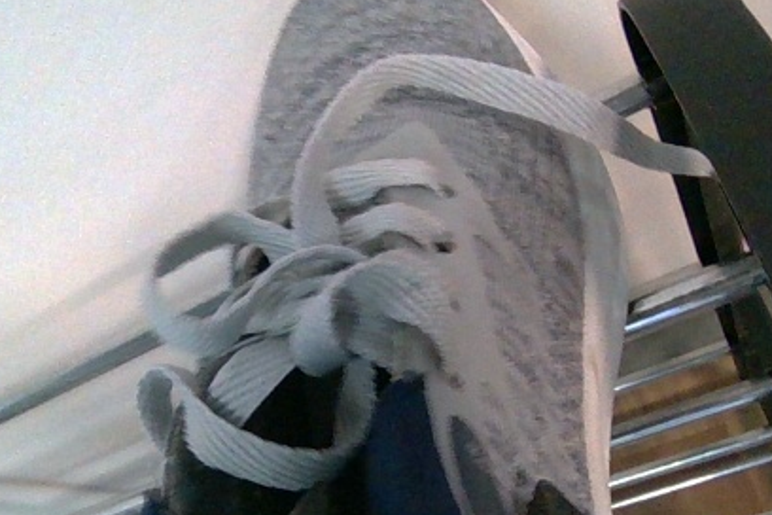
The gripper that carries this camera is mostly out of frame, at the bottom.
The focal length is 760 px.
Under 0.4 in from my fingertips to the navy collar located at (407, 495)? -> nope
